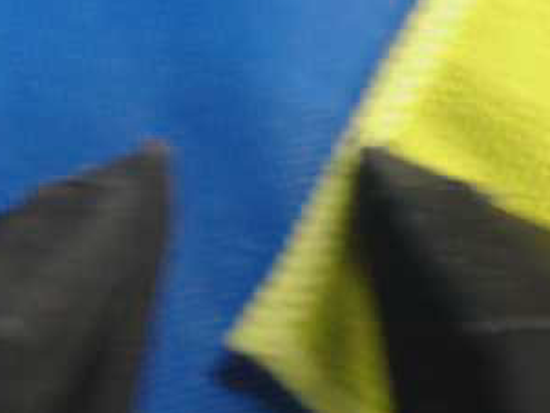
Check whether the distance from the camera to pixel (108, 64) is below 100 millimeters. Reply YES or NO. NO
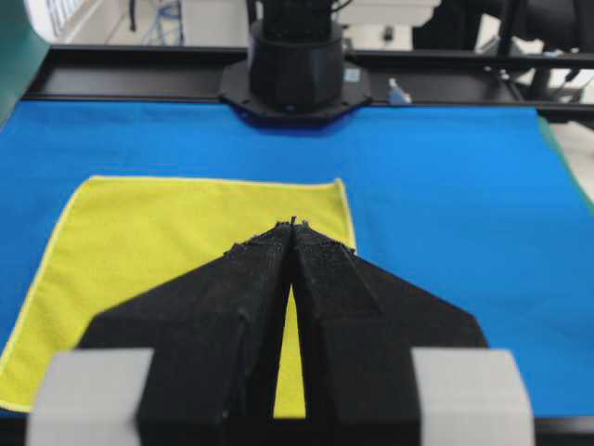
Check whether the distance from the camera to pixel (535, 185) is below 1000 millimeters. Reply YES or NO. YES
